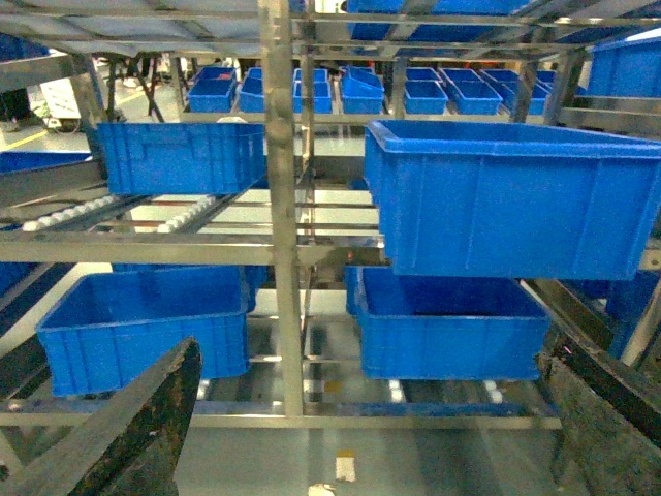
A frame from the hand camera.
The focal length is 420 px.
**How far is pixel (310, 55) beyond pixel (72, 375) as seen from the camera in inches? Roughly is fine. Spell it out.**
eleven inches

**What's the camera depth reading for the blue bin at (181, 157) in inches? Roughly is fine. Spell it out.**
thirty-six inches

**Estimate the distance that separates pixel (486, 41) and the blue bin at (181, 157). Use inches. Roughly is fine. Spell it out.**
thirty inches

